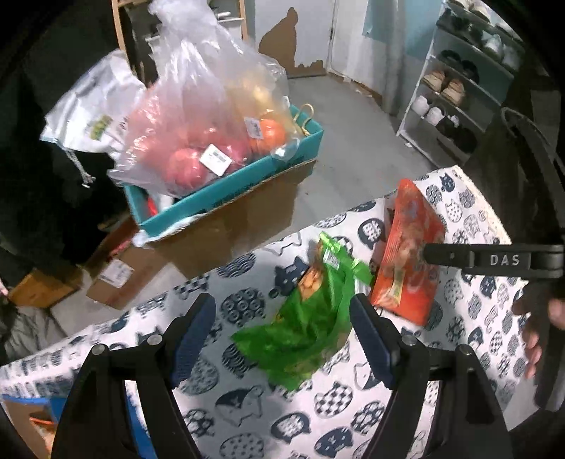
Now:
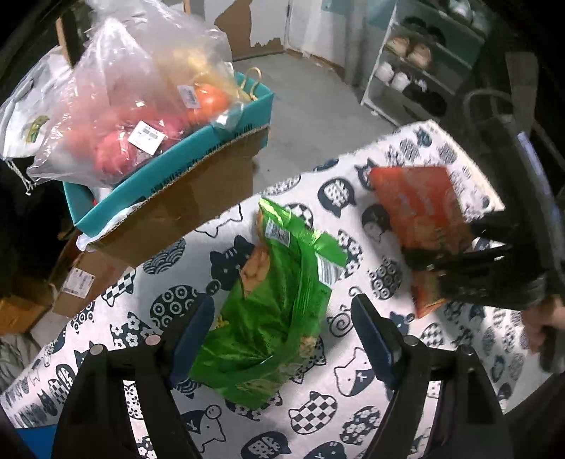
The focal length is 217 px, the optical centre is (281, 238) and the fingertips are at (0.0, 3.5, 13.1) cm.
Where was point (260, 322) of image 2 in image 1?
[313, 318]
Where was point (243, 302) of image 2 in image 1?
[301, 304]
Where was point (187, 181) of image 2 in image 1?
[244, 200]
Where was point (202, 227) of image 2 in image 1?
[269, 246]
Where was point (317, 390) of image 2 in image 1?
[340, 381]
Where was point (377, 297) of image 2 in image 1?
[393, 314]
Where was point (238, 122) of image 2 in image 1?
[293, 155]
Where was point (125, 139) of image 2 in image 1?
[197, 158]
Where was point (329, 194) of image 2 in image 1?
[366, 231]
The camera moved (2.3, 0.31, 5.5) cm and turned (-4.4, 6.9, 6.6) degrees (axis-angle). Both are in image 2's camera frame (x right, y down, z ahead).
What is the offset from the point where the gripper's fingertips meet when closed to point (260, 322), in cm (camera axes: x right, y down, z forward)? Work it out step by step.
Match in image 1: (313, 318)
Lens distortion: too large to triangulate
Depth: about 10.9 cm
Right of the camera: about -1.1 cm
Down from the camera: about 4.5 cm
Offset = (right, down, depth) - fingertips = (-1.1, 4.5, 10.9) - (0.0, 3.5, 13.1) = (-1.1, 1.0, -2.2) cm
Would the fingertips close on that exact spot? yes
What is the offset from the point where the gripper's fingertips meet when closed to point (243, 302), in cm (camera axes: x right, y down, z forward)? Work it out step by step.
Match in image 1: (301, 304)
Lens distortion: too large to triangulate
Depth: about 12.0 cm
Right of the camera: about -2.2 cm
Down from the camera: about 3.7 cm
Offset = (right, down, depth) - fingertips = (-2.2, 3.7, 12.0) - (0.0, 3.5, 13.1) = (-2.2, 0.2, -1.1) cm
Would the fingertips close on that exact spot? maybe
